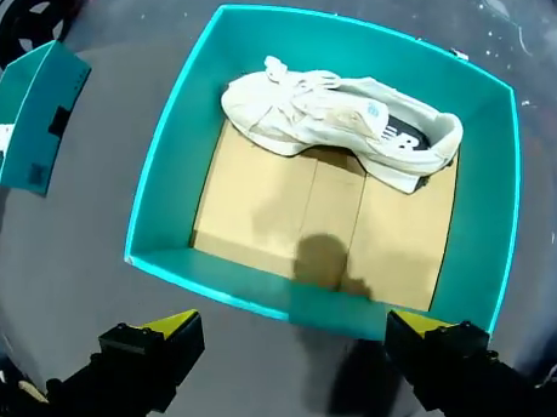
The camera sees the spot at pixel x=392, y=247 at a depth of 0.31 m.
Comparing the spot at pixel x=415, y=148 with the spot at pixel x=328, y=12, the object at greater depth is the spot at pixel x=328, y=12.
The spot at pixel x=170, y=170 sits 0.25 m from the camera.
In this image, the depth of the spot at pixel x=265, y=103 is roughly 0.27 m.
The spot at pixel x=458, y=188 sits 0.31 m from the camera.
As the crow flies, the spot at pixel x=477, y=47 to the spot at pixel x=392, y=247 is 0.48 m.
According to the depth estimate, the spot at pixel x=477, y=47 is 0.34 m from the camera.
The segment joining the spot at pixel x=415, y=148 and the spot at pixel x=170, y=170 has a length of 0.29 m.
